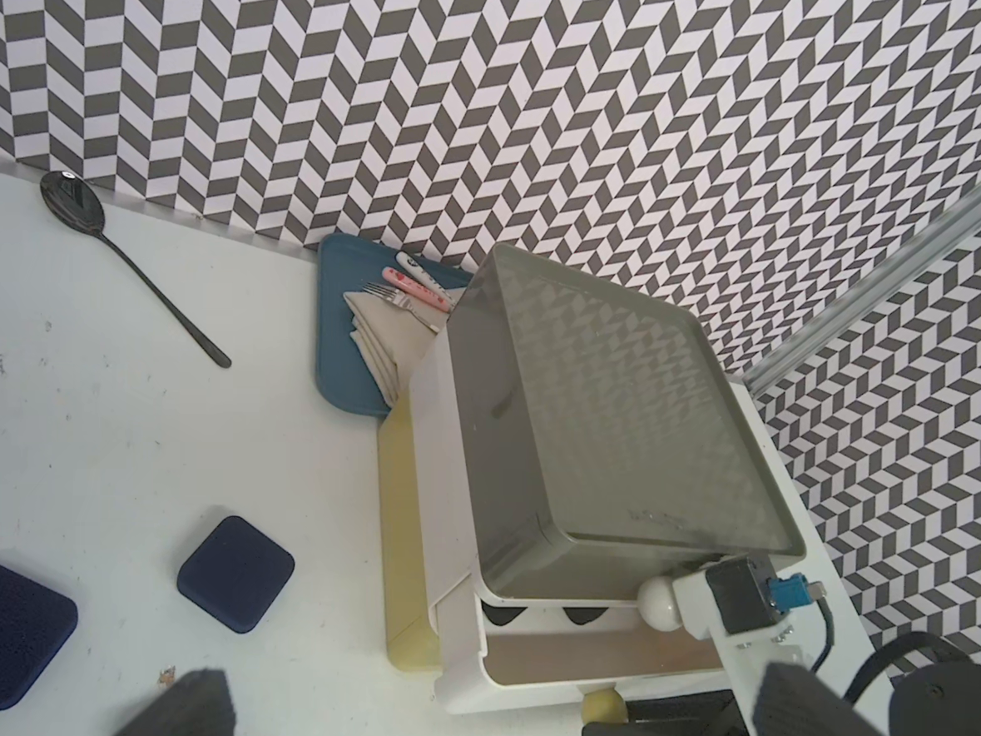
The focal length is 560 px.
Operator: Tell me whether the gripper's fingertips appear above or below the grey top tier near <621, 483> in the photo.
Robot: below
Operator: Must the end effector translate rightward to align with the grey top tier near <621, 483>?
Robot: yes
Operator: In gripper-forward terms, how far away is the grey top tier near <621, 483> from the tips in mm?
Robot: roughly 192 mm
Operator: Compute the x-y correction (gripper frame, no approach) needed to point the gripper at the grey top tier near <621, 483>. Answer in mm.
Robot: right: 87 mm / down: 110 mm
